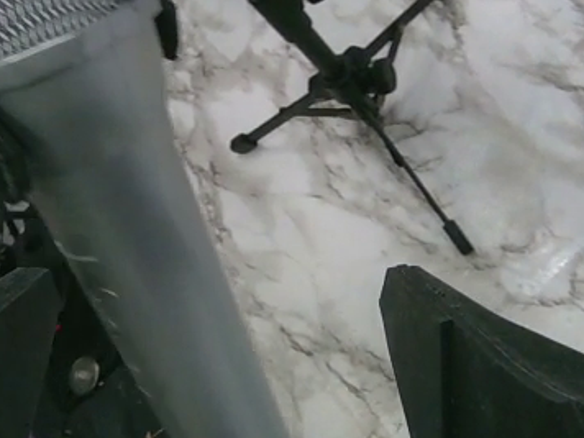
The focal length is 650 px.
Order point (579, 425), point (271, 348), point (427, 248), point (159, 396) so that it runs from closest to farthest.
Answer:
point (579, 425) → point (159, 396) → point (427, 248) → point (271, 348)

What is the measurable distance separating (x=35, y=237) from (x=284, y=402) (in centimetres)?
29.3

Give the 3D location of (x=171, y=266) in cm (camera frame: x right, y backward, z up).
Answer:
(-2.7, -14.1, -1.0)

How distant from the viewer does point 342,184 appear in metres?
0.44

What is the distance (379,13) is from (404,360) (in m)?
0.39

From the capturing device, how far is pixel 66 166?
0.396 feet

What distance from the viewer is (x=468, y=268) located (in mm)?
384

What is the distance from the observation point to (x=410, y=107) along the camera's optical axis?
43.6 centimetres

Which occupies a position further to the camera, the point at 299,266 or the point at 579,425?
the point at 299,266

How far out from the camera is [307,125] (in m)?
0.47

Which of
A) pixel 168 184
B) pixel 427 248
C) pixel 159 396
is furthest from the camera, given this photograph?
pixel 427 248

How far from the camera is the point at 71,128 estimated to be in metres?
0.12

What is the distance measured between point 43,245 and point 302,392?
0.929 feet

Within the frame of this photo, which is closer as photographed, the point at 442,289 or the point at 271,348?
the point at 442,289

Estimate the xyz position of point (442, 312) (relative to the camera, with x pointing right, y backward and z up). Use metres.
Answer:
(0.025, -0.110, -0.016)

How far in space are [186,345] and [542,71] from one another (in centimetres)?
32.8

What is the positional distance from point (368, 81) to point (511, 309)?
6.02 inches

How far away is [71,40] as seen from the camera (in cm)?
10.8

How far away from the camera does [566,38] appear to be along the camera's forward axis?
0.40 m

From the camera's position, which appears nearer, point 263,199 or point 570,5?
point 570,5

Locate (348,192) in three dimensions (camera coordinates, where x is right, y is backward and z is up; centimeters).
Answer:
(3.8, -43.9, 1.8)

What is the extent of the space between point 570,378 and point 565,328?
290 mm

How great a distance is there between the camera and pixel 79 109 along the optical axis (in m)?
0.12
